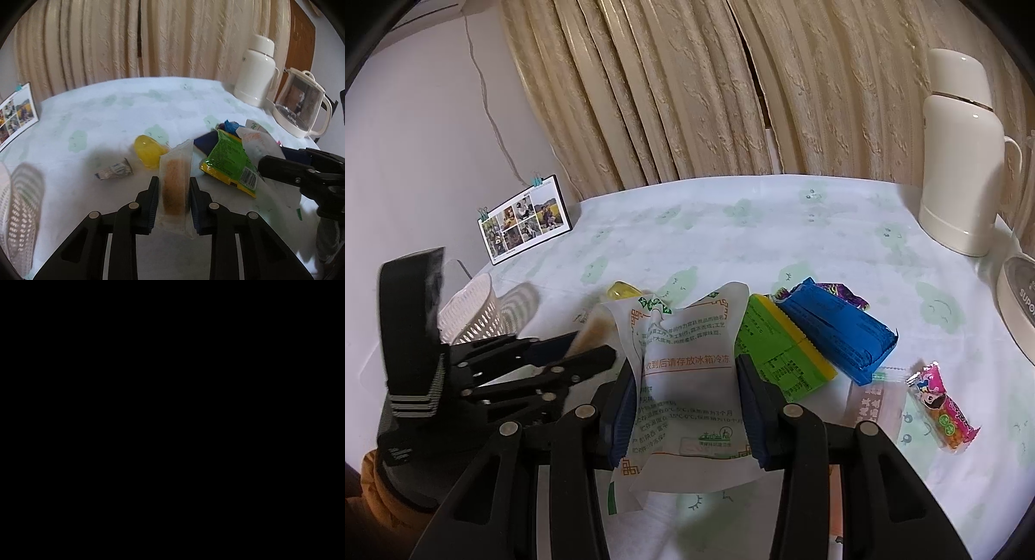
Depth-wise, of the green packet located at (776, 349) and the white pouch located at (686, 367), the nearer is the white pouch.
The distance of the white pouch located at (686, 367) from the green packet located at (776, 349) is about 88 millimeters.
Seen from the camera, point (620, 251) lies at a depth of 393 millimeters.
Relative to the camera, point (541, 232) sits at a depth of 571 millimeters.
